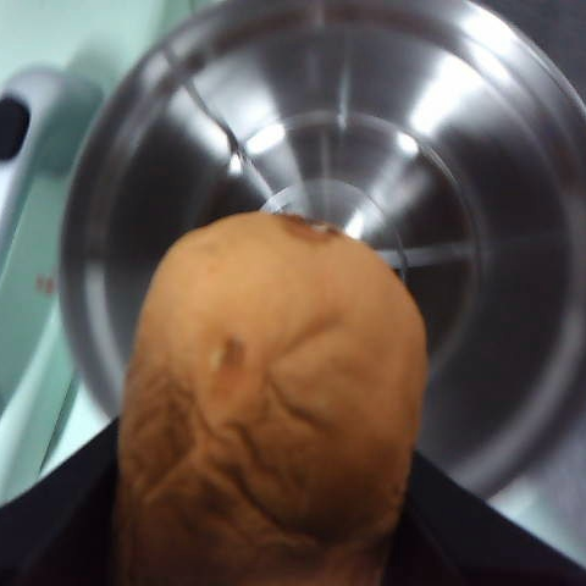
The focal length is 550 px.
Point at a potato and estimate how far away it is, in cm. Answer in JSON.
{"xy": [277, 375], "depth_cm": 7.3}
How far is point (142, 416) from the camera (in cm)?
8.1
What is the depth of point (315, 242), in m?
0.080
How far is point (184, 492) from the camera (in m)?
0.072
